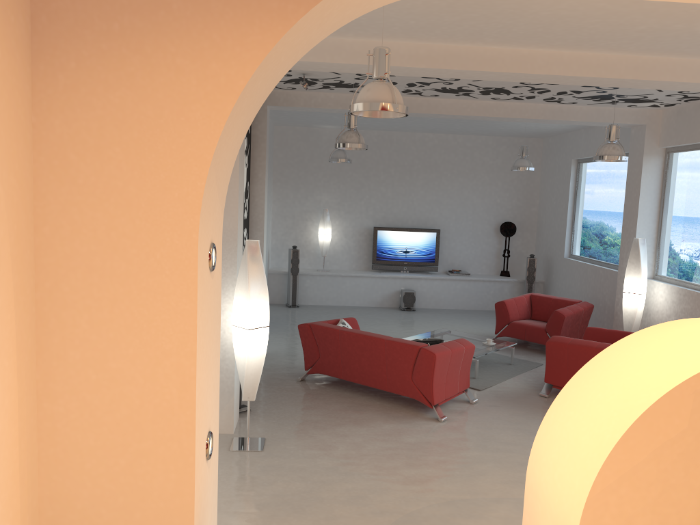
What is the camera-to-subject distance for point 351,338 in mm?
6472

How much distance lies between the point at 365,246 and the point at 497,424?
22.6 feet

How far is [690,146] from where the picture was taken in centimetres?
772

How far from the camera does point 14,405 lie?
178 cm

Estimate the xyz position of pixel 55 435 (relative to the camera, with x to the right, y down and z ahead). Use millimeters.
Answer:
(-944, 554, 1945)

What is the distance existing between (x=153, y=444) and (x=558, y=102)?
24.0ft

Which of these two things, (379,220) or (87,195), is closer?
(87,195)

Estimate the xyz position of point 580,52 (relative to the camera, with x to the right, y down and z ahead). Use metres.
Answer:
(1.99, -1.82, 5.26)

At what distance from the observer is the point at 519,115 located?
26.6ft

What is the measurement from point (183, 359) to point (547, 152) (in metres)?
11.5

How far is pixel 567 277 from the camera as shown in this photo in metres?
11.1

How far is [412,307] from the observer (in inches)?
462

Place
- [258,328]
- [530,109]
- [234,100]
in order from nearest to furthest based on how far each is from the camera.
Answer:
[234,100] < [258,328] < [530,109]

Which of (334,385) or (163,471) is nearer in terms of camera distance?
(163,471)

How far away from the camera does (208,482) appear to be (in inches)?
89.6

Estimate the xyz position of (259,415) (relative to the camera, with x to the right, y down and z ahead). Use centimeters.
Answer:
(-89, 150, 596)

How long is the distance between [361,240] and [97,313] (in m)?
10.6

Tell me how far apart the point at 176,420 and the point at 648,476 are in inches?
63.3

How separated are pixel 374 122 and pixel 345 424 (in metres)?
6.49

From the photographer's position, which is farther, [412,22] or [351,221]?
[351,221]

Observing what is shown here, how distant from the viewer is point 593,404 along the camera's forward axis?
2305 mm

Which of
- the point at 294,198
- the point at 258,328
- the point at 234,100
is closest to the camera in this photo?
the point at 234,100

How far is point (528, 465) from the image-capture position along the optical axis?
8.43 feet
